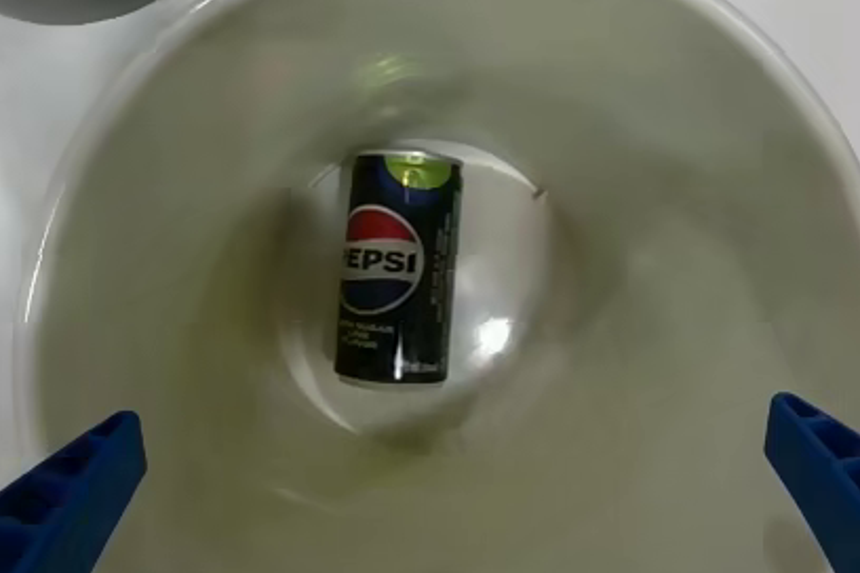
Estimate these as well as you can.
Give your best guess for how wide the can is. Report lengths in metres. -> 0.050 m
how big is the can lengthwise
Report lengths in metres. -> 0.100 m
How far off is the green bin from whoever took this picture in metres? -> 0.272 m
